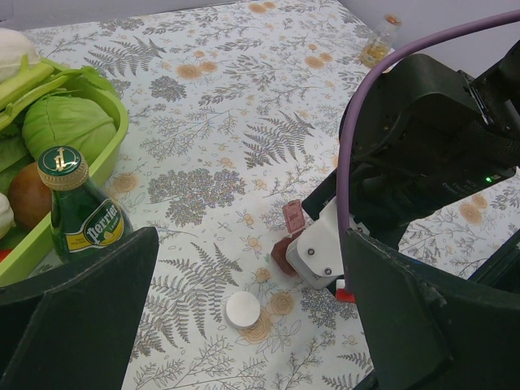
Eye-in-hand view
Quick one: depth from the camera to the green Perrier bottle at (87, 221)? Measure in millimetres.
It's roughly 240 mm from the lens.
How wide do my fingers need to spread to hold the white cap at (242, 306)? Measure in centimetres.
It's about 3.9 cm across.
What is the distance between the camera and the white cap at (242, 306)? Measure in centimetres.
35.0 cm from the camera.
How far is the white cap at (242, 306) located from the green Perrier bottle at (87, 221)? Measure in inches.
Just about 7.4 in.
